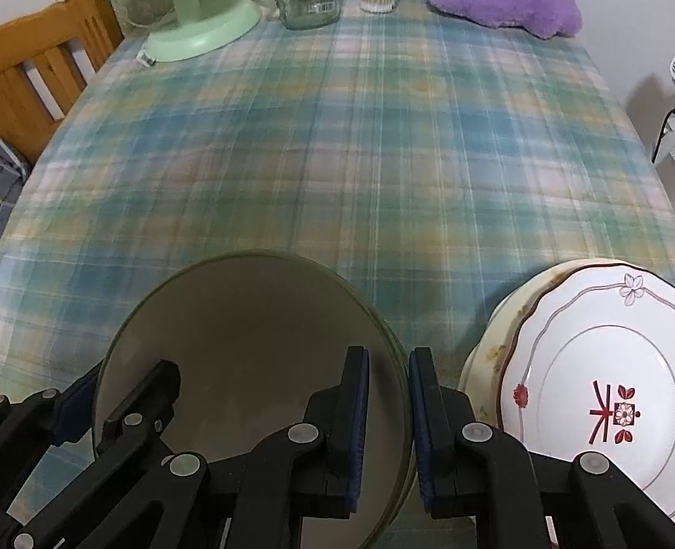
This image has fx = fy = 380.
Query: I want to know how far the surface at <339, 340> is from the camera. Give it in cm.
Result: Approximately 13.5 centimetres.
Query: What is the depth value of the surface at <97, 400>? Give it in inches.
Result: Somewhere near 4.9 inches.
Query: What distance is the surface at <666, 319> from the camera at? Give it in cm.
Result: Maybe 17.7 centimetres.
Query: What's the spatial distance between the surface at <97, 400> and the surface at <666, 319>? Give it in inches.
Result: About 12.3 inches apart.
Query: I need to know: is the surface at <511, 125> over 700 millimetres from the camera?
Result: No.
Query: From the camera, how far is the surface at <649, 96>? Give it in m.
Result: About 0.517 metres from the camera.
